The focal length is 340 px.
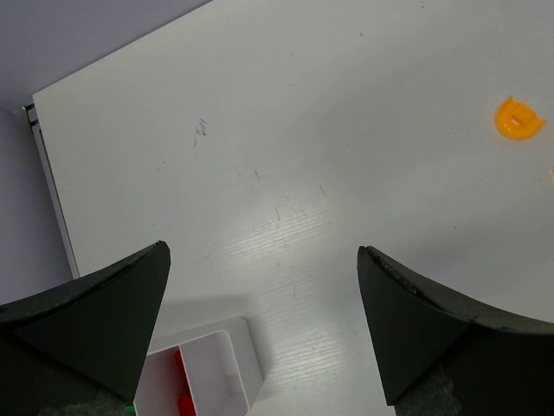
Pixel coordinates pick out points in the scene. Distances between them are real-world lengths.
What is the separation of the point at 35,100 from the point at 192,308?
419 mm

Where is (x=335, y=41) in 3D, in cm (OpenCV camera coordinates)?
(7.8, -22.2, 44.2)

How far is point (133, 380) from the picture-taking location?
0.115 m

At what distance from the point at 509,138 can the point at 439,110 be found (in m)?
0.084

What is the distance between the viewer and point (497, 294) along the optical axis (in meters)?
0.378

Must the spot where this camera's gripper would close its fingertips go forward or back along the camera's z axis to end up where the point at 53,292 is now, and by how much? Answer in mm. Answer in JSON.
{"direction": "back", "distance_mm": 59}

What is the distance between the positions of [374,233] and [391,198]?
48 mm

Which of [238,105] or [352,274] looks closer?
[352,274]

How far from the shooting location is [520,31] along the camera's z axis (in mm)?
396

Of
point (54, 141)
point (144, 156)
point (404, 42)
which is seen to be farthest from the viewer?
point (54, 141)

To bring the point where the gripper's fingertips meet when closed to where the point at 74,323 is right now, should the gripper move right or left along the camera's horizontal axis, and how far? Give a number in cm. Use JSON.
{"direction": "left", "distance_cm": 4.3}

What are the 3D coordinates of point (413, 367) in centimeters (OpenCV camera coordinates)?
(3.7, 4.3, 9.1)

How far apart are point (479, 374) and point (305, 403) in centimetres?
40.6

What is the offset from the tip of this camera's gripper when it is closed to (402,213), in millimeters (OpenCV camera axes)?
(158, -14, 257)

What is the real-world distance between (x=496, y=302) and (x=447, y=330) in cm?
37.9

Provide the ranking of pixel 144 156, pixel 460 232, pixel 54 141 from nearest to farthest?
pixel 460 232 → pixel 144 156 → pixel 54 141

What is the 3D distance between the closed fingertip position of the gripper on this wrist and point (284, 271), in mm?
288

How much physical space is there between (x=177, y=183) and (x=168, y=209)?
3.8cm

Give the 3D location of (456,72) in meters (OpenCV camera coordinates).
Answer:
(0.219, -0.167, 0.407)

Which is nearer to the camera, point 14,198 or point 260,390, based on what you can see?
point 260,390

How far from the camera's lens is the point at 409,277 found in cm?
10.3

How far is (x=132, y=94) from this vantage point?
19.66 inches

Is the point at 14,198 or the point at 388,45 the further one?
the point at 14,198

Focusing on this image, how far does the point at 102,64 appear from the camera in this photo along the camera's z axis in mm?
515

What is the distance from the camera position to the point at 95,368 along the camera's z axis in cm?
9.1

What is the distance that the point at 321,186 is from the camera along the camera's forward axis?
43.0 centimetres

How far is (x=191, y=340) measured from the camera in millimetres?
359
